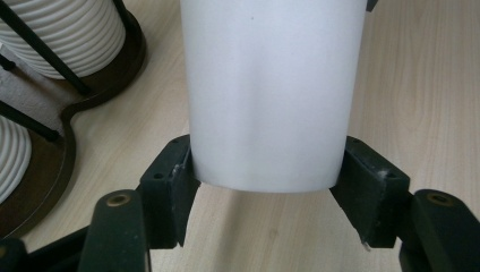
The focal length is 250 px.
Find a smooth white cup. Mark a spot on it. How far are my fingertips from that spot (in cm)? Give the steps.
Where the fingertips would meet: pixel (261, 152), depth: about 11.4 cm
Smooth white cup: pixel (272, 49), depth: about 6.2 cm
Forward = object depth - fingertip depth = 6.2 - 11.4 = -5.2 cm
Right of the fingertips: about -0.2 cm
Down from the fingertips: about -2.9 cm
Distance = sqrt(forward^2 + right^2 + down^2) = sqrt((-5.2)^2 + (-0.2)^2 + (-2.9)^2) = 6.0 cm
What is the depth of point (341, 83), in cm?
6.9
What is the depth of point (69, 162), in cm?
16.1
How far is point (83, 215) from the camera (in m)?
0.153
